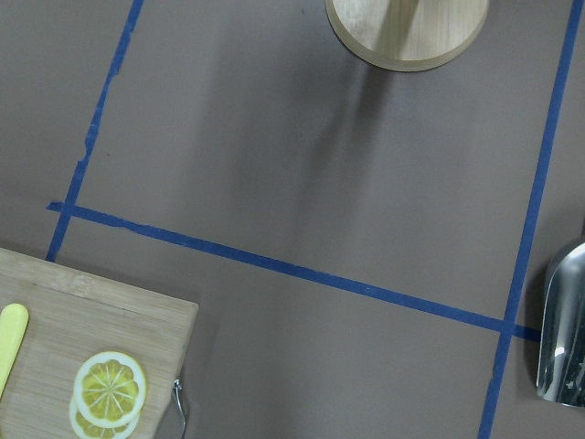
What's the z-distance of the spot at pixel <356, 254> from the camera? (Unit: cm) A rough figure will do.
37 centimetres

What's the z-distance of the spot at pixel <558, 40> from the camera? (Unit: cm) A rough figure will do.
39 centimetres

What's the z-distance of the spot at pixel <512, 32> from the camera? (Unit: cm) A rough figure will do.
39 centimetres

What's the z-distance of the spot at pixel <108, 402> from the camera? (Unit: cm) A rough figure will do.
34 centimetres

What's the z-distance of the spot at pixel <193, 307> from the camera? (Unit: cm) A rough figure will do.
35 centimetres

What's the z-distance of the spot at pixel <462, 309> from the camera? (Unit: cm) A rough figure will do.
36 centimetres

